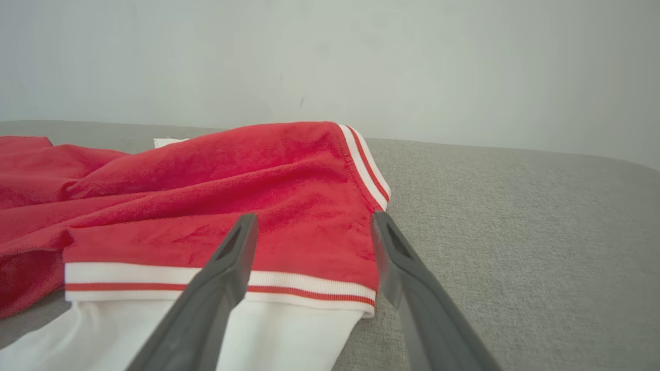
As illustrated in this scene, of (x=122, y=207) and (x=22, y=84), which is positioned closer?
(x=122, y=207)

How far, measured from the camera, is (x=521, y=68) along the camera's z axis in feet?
1.434

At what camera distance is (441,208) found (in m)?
0.229

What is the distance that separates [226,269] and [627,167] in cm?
45.2

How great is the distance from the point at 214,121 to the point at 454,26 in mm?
424

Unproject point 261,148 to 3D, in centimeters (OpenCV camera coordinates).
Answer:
(-4.8, -2.6, 20.2)

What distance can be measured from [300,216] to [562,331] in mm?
162

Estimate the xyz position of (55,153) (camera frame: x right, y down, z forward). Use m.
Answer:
(-0.239, -0.029, 0.236)

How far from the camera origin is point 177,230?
16.3 cm

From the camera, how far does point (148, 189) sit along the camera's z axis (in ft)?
0.617

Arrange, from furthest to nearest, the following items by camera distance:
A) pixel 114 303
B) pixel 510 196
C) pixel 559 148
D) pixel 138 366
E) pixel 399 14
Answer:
1. pixel 559 148
2. pixel 399 14
3. pixel 510 196
4. pixel 114 303
5. pixel 138 366

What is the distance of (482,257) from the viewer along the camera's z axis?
7.29 inches

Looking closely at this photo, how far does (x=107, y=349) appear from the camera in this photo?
0.124m

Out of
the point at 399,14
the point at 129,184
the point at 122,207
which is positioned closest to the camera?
the point at 122,207

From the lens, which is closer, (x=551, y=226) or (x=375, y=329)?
(x=375, y=329)

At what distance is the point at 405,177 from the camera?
0.271m

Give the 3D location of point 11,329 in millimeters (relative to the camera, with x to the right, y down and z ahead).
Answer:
(-176, 78, 135)

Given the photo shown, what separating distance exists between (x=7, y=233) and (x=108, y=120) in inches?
19.85

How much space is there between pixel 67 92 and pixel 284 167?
626mm

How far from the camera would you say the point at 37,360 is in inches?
4.03

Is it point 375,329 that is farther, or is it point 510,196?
point 510,196

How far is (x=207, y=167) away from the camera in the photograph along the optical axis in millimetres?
196

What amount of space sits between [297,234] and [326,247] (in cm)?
2.1
